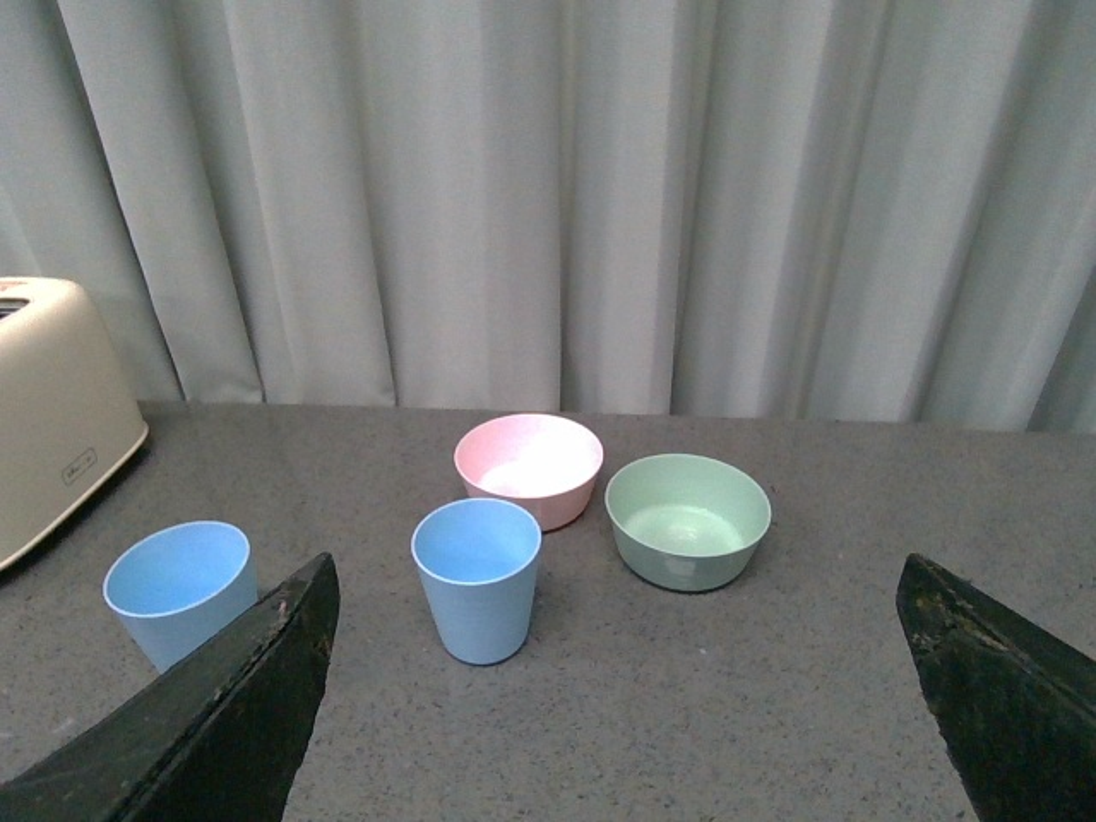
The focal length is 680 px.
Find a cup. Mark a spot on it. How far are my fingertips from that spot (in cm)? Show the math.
Where the fingertips would meet: at (602, 572), depth ≈ 10.0 cm
Cup: at (473, 547), depth ≈ 45.1 cm
Ahead = object depth − fingertip depth = 45.1 − 10.0 = 35.1 cm
Right of the fingertips ≈ -5.8 cm
Down from the fingertips ≈ 6.2 cm
Distance = √(ahead² + right² + down²) = √(35.1² + (-5.8)² + 6.2²) = 36.1 cm
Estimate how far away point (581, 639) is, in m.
0.446
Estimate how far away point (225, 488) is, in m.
0.590
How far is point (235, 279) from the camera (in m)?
0.669
